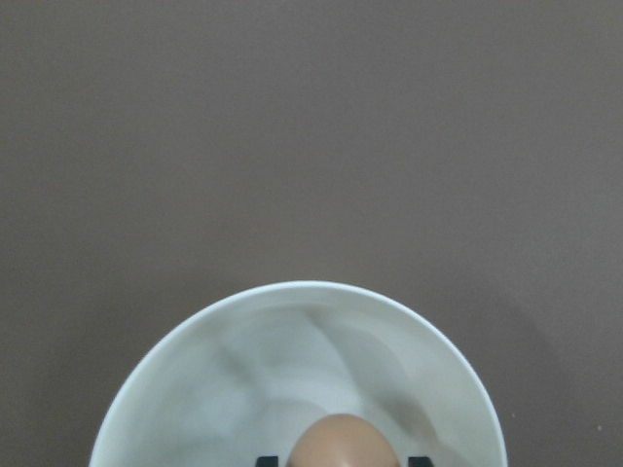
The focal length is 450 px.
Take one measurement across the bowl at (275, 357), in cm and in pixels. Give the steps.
Physical span ≈ 10.5 cm
Edge pixels: (130, 374), (475, 374)
Apparent span = 475 − 130 = 345 px
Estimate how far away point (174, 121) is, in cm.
17.5
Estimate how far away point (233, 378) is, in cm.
16.4
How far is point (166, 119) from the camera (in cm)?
17.4
